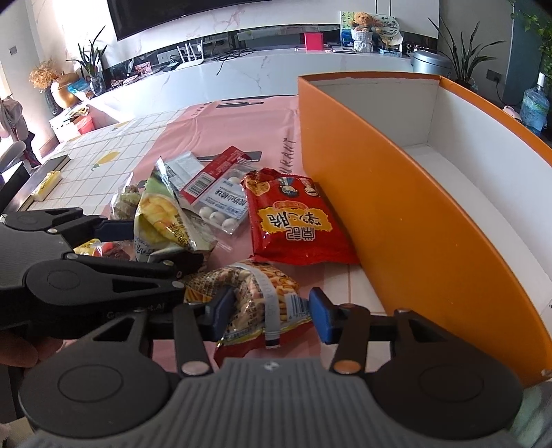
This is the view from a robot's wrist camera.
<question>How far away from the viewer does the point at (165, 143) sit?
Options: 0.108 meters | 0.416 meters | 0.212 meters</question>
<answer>0.416 meters</answer>
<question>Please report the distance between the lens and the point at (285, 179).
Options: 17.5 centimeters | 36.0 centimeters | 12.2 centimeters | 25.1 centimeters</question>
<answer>25.1 centimeters</answer>
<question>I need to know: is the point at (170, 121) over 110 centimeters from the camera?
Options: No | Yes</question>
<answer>No</answer>
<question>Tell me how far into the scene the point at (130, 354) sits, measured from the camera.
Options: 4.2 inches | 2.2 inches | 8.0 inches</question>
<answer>2.2 inches</answer>
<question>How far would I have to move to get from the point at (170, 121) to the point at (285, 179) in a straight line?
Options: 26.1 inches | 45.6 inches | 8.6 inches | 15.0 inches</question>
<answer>15.0 inches</answer>
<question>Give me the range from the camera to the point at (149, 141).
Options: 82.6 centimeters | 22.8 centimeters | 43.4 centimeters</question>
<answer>43.4 centimeters</answer>
